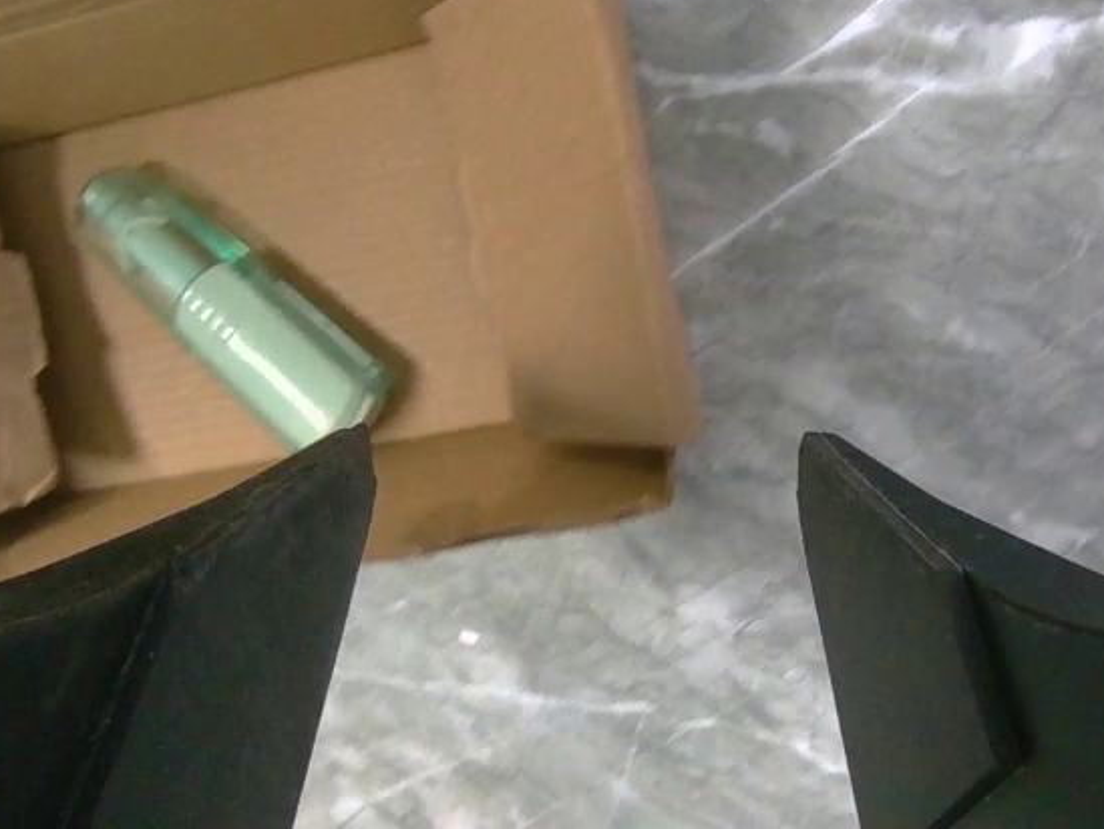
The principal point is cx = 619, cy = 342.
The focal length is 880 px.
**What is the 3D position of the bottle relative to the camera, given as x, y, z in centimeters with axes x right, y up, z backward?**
[-7.2, -0.5, -19.3]

